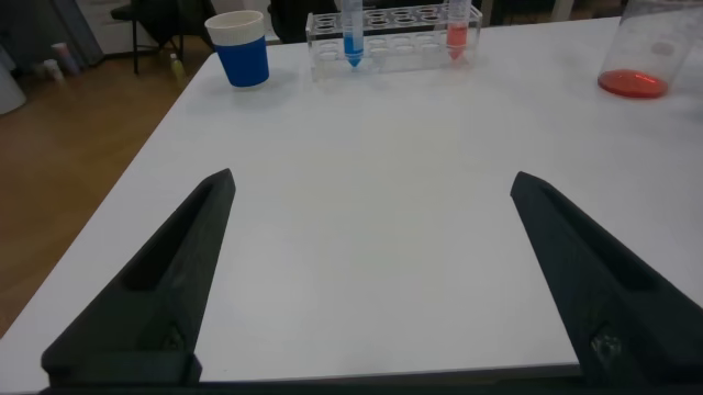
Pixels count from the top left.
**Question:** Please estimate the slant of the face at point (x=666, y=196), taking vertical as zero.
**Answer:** approximately 90 deg

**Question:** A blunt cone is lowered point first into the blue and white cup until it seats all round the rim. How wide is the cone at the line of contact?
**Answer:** approximately 0.068 m

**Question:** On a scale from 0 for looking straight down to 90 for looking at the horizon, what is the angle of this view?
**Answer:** approximately 47 deg

